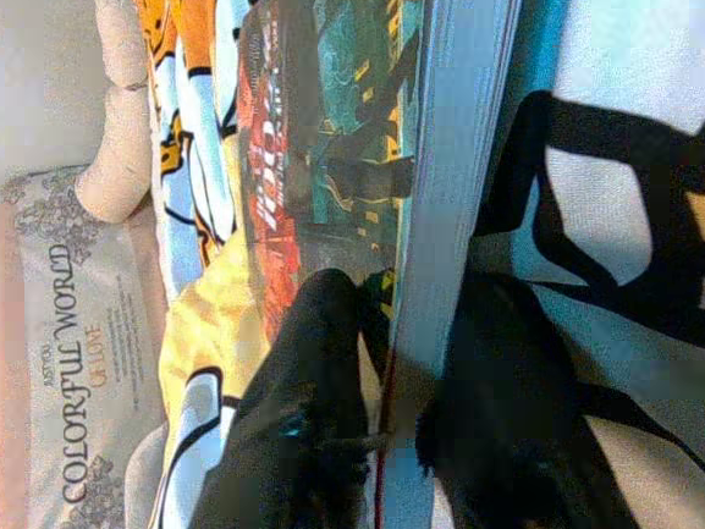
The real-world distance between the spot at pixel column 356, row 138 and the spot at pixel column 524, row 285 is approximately 5 cm.
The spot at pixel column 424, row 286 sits 7 cm from the camera.
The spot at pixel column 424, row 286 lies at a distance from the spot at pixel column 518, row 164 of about 3 cm.
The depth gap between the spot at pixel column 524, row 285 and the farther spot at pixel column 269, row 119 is 8 cm.
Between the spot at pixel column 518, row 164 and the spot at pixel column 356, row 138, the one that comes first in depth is the spot at pixel column 518, row 164.
